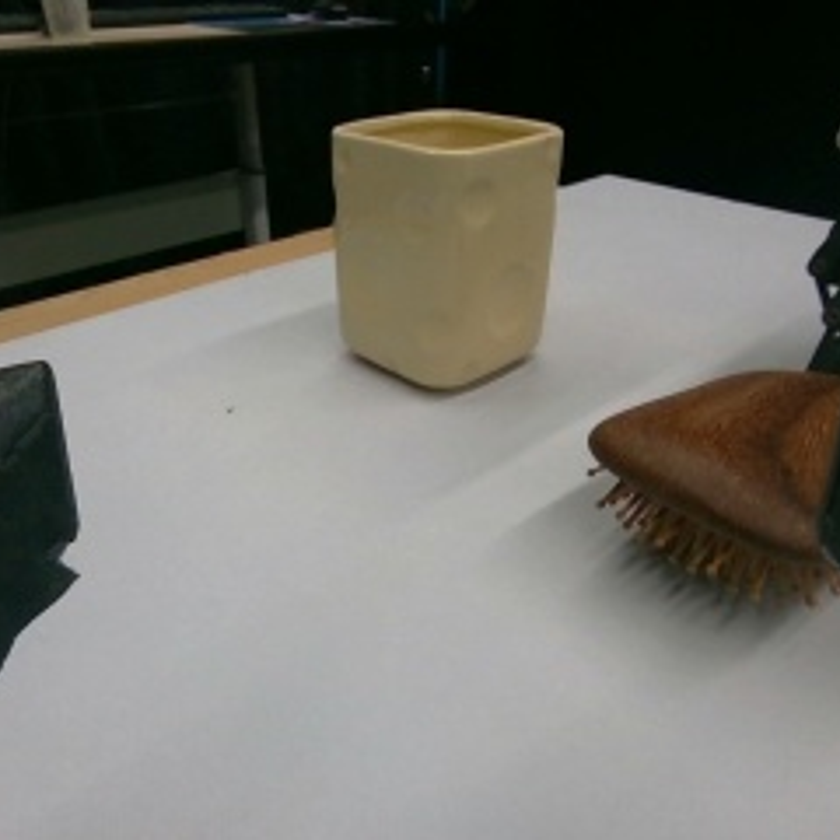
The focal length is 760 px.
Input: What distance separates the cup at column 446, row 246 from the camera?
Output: About 310mm
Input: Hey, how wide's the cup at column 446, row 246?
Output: About 97mm
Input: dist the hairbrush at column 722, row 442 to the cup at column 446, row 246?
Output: About 135mm
